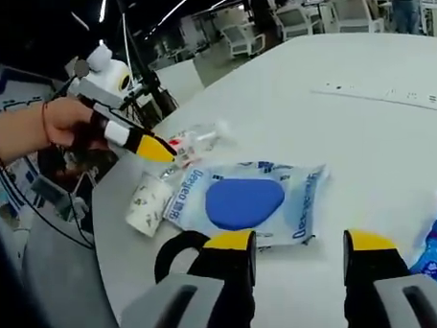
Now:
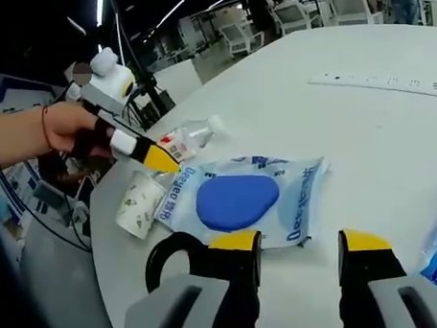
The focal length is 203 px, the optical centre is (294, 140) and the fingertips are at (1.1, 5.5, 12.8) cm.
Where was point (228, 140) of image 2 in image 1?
[234, 145]
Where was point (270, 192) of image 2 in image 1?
[276, 195]
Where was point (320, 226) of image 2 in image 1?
[323, 226]
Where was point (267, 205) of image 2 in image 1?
[274, 207]
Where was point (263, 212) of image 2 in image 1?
[269, 213]
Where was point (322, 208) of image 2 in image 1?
[324, 211]
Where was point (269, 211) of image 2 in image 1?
[275, 212]
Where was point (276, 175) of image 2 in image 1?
[281, 180]
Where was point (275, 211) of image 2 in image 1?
[281, 212]
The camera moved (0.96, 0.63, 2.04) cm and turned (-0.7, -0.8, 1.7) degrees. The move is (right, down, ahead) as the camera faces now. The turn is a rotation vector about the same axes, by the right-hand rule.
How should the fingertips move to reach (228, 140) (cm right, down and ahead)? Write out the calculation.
In image 1: (234, 145)
Lens distortion: small
With the camera's turn undone = (234, 145) rotated by (0.7, 0.8, -1.7) degrees = (237, 144)
Shift in x = 237 - 228 = 9 px, too small to triangulate
Depth by eye: about 32.5 cm
Right of the camera: about -11.0 cm
Down from the camera: about 0.0 cm
From the fingertips = (right, down, depth) - fingertips = (-11.0, 0.0, 32.5) - (1.1, 5.5, 12.8) = (-12.1, -5.5, 19.7) cm
Would closing now pinch that exact spot? no
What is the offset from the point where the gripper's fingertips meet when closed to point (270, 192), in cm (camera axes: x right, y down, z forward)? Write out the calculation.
In image 1: (276, 195)
Lens distortion: small
With the camera's turn undone = (276, 195) rotated by (0.7, 0.8, -1.7) degrees = (281, 193)
Shift in x = 281 - 270 = 11 px
Pixels from centre = 281 - 294 = -13 px
Depth = (focal length * move right - pixels from centre * move ahead) / shift = (203 * 0.96 - (-13) * 2.04) / 11 = (194.88 - (-26.52)) / 11 = 221.4 / 11 = 20.1 cm
Right of the camera = (x - centre x) * depth / focal length = (270 - 294) * 20.1 / 203 = -2.4 cm
Down from the camera = (y - centre y) * depth / focal length = (192 - 140) * 20.1 / 203 = 5.1 cm
From the fingertips = (right, down, depth) - fingertips = (-2.4, 5.1, 20.1) - (1.1, 5.5, 12.8) = (-3.5, -0.4, 7.3) cm
Would closing now pinch that exact spot? no
